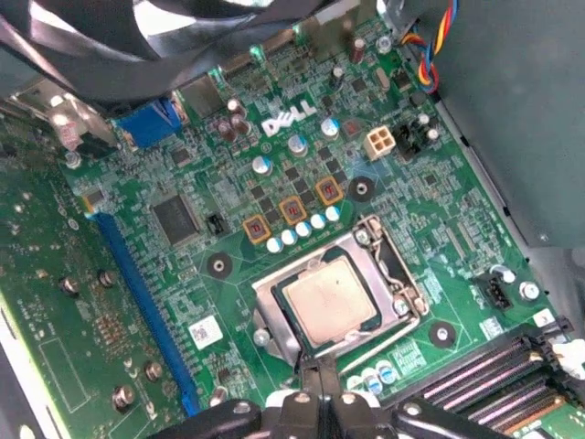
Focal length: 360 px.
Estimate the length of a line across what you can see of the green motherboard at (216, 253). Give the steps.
True size ≈ 18.5 cm
Edge pixels: (9, 314), (476, 177)
Size in the image = √((476 - 9)² + (314 - 177)²) = 487 px
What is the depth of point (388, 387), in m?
0.164
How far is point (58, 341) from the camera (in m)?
0.108
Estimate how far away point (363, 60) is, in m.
0.175
